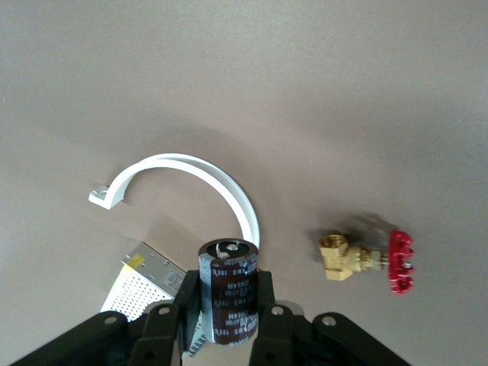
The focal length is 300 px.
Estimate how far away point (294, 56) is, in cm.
22.8
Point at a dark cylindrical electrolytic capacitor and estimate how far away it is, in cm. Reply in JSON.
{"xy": [229, 274], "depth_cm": 13.8}
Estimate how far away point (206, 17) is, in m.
0.234
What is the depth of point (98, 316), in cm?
11.1
